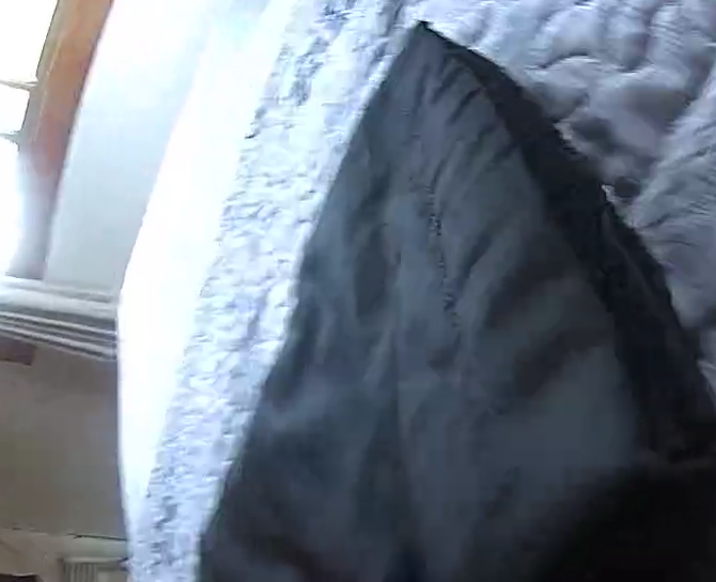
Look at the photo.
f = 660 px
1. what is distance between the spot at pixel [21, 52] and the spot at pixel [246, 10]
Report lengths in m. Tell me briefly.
That's roughly 1.22 meters.
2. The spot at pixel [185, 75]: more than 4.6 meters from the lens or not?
no
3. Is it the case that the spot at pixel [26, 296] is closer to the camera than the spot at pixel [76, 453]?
yes
